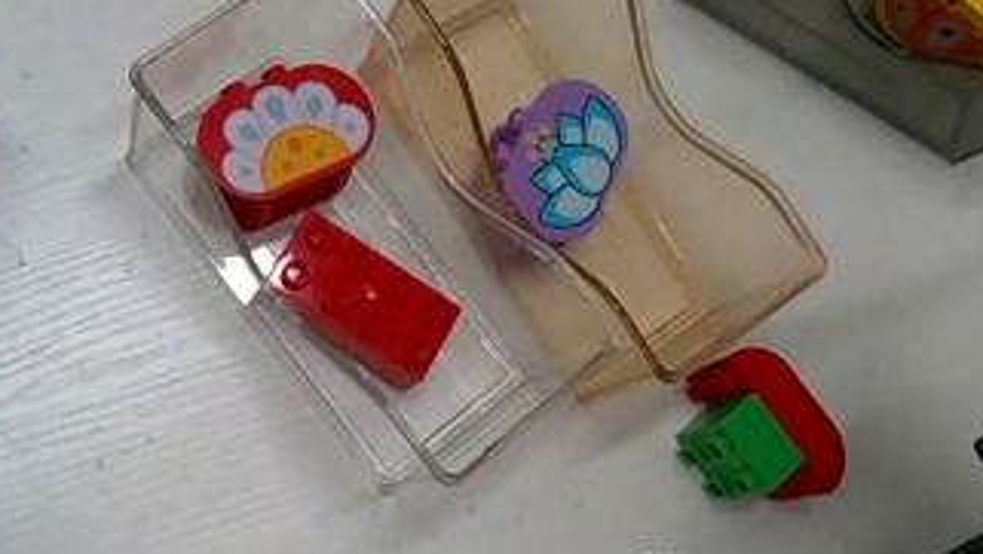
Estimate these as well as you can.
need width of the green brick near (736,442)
It measures about 3 centimetres.

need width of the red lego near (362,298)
It measures about 3 centimetres.

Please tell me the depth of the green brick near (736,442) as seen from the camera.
43 centimetres from the camera.

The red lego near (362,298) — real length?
It's 6 centimetres long.

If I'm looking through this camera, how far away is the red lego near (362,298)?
I'd say 41 centimetres.

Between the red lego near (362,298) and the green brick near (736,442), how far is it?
Best guess: 14 centimetres.

